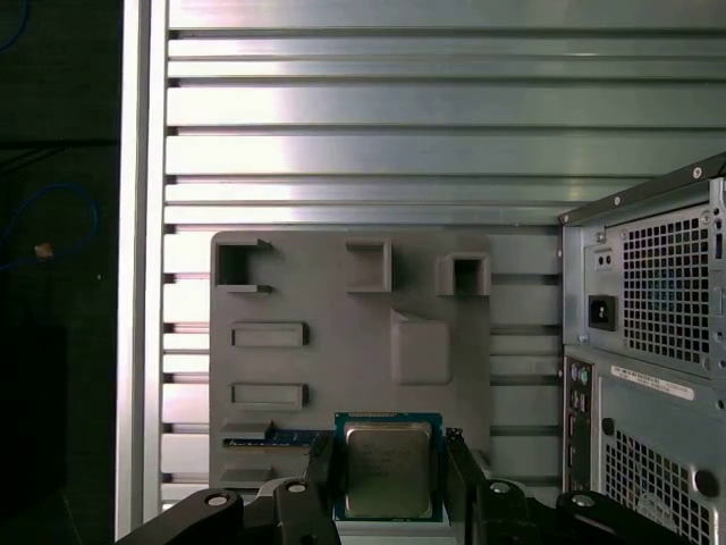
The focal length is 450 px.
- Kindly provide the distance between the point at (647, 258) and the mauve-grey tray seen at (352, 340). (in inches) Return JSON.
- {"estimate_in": 8.1}
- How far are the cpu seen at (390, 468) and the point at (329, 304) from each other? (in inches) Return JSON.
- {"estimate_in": 8.1}
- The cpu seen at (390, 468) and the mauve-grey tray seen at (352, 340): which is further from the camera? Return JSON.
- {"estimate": "mauve-grey tray"}
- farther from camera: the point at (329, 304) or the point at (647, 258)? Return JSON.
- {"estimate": "point at (329, 304)"}
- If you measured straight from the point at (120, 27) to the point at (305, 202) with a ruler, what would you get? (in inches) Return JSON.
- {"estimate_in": 49.4}
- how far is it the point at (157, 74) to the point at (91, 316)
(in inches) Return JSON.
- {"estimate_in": 41.6}
